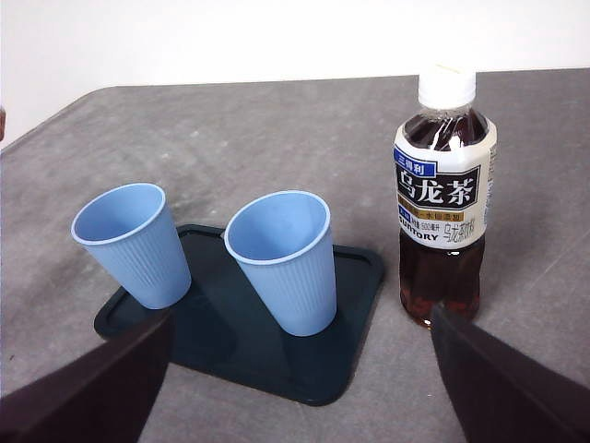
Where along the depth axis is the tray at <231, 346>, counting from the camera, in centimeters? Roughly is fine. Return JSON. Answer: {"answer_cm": 36}
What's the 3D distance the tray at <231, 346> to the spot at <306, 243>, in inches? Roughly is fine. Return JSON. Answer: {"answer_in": 4}
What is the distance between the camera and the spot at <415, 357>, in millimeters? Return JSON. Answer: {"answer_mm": 327}
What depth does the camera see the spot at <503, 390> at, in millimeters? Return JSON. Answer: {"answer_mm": 85}
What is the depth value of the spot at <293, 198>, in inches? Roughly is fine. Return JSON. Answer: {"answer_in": 13}
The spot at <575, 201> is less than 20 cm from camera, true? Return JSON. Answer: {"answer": false}
